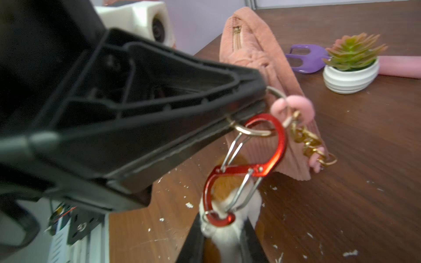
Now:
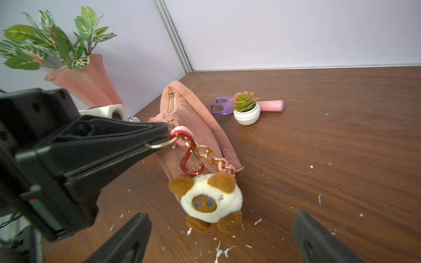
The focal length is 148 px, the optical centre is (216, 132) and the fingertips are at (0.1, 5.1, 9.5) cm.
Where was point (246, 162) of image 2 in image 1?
[336, 153]
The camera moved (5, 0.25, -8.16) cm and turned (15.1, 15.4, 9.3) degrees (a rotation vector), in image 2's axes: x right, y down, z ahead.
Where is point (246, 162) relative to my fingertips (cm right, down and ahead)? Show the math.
Match in image 1: (336, 153)
Lens distortion: small
Corrected for the turn = (336, 153) rotated by (-15.1, -15.4, -9.3) degrees = (289, 173)
Disparity in x = 289 − 246 = 43 px
Pixels from centre = 289 − 216 = 73 px
Depth = (focal length × move right − pixels from centre × move ahead) / disparity = (148 × 5 − 73 × (-8.16)) / 43 = (740 − (-595.68)) / 43 = 1335.68 / 43 = 31.1 cm
Right of the camera ≈ 6.3 cm
Down from the camera ≈ 6.0 cm
From the fingertips = (right, down, depth) − fingertips = (6.3, 6.0, 31.1) − (0.1, 5.1, 9.5) = (6.2, 0.9, 21.6) cm
Would closing now pinch that exact spot? no
